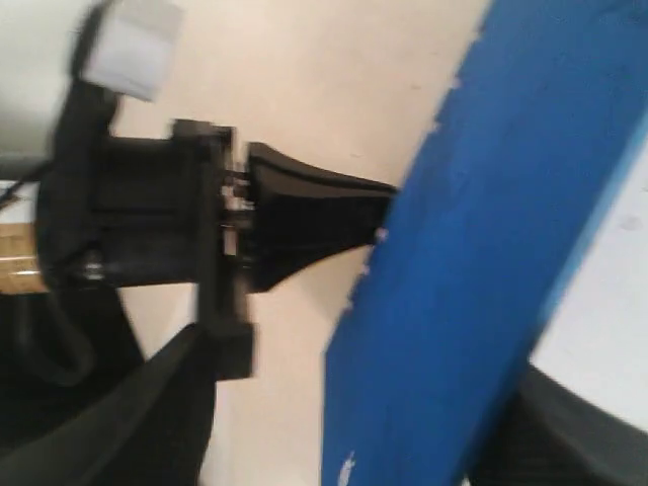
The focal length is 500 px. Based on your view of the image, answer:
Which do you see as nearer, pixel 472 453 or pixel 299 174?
pixel 472 453

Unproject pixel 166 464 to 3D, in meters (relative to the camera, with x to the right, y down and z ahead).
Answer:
(-0.027, 0.043, 0.089)

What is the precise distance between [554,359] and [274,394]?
17.6 cm

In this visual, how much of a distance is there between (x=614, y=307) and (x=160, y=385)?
155 millimetres

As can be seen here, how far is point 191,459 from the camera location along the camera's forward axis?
4.06 inches

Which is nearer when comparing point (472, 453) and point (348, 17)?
point (472, 453)

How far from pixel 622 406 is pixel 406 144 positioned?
0.144 metres

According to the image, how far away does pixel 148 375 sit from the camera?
0.091 meters

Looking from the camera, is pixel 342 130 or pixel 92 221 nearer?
pixel 92 221

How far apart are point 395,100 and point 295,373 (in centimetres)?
16.6

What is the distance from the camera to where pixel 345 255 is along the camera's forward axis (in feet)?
0.904

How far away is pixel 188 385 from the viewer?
0.329 ft

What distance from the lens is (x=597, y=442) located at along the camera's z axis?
0.068m

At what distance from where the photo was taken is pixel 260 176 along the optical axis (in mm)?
191

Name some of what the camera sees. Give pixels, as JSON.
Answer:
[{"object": "raised cover", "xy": [457, 254]}]

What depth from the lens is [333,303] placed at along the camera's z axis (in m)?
0.278

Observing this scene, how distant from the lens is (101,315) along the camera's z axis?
47.7 centimetres

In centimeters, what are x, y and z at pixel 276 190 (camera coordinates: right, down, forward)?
(-1.7, -1.2, 18.9)
